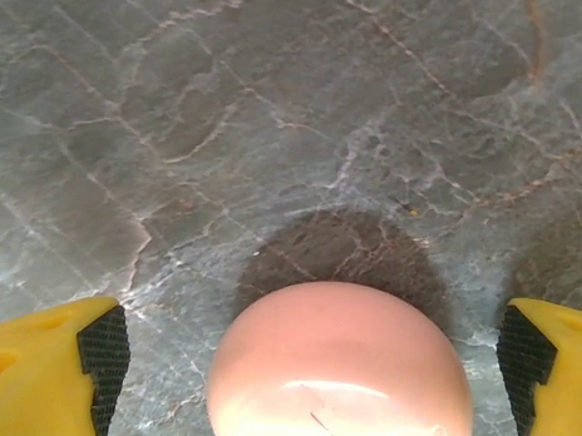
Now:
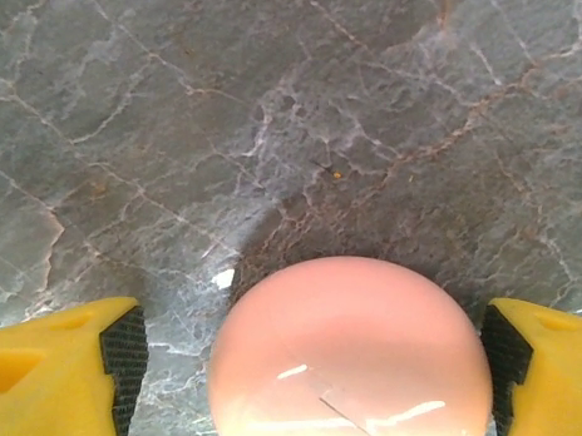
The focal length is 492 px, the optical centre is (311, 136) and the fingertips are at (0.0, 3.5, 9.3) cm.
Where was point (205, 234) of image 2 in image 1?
[281, 255]
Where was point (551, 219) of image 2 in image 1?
out of view
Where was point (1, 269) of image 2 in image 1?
[92, 269]
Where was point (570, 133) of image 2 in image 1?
out of view
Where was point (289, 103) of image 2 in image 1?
[374, 142]
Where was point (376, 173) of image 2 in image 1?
[452, 214]
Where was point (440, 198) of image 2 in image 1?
[513, 242]
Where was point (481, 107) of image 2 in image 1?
[564, 160]
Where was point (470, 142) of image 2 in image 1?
[550, 192]
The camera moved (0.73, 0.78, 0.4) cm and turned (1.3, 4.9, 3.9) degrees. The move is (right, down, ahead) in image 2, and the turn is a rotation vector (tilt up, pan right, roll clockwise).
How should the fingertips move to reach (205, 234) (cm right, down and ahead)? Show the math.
In image 1: (281, 255)
Lens distortion: small
Without the rotation = (281, 255) rotated by (-1.3, -4.9, -3.9) degrees = (247, 271)
Disparity in x = 247 - 205 = 42 px
Pixels from centre = 247 - 311 = -64 px
Depth = (focal length · move right - pixels from centre · move ahead) / disparity = (492 · 0.73 - (-64) · 0.4) / 42 = (359.16 - (-25.6)) / 42 = 384.76 / 42 = 9.2 cm
Right of the camera = (x - centre x) · depth / focal length = (205 - 311) · 9.2 / 492 = -2.0 cm
Down from the camera = (y - centre y) · depth / focal length = (234 - 136) · 9.2 / 492 = 1.8 cm
From the fingertips = (right, down, depth) - fingertips = (-2.0, 1.8, 9.2) - (0.0, 3.5, 9.3) = (-2.0, -1.7, -0.1) cm
If I closed now, would that point be between the fingertips? maybe
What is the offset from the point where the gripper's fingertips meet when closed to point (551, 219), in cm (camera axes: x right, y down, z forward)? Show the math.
In image 1: out of view, so can't triangulate
Depth by eye ≈ 8.6 cm
Right of the camera = (x - centre x) · depth / focal length = (551 - 311) · 8.6 / 492 = 4.2 cm
Down from the camera = (y - centre y) · depth / focal length = (219 - 136) · 8.6 / 492 = 1.5 cm
From the fingertips = (right, down, depth) - fingertips = (4.2, 1.5, 8.6) - (0.0, 3.5, 9.3) = (4.2, -2.0, -0.7) cm
If I closed now, would that point be between the fingertips? no
